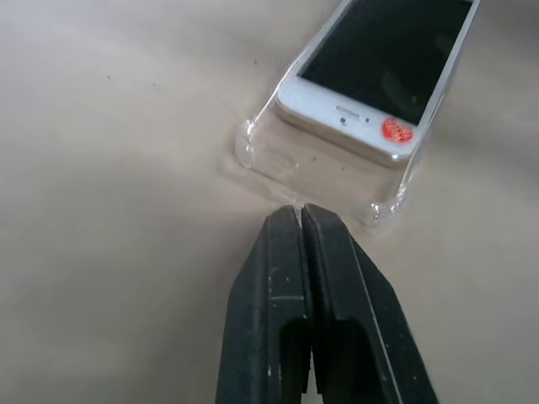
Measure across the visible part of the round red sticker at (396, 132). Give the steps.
True size ~ 1.0 cm
Endpoints: (383, 124), (409, 140)
Size in pixels = sqrt((409 - 383)**2 + (140 - 124)**2) = 31 px
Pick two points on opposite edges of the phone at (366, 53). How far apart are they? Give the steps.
True size ~ 5.5 cm
Endpoints: (319, 32), (445, 89)
Size in pixels = sqrt((445 - 319)**2 + (89 - 32)**2) = 138 px
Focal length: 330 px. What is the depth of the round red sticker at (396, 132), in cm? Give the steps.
Depth = focal length * true size / size in pixels = 330 * 1.0 / 31 = 10.6 cm
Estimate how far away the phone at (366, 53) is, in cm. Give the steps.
Depth = focal length * true size / size in pixels = 330 * 5.5 / 138 = 13.2 cm
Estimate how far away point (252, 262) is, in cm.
6.9
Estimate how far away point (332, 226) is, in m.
0.07
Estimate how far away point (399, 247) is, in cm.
10.5
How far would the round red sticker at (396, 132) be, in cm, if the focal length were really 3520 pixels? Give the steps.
Depth = focal length * true size / size in pixels = 3520 * 1.0 / 31 = 113.5 cm
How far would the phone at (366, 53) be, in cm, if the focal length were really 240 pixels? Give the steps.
Depth = focal length * true size / size in pixels = 240 * 5.5 / 138 = 9.6 cm
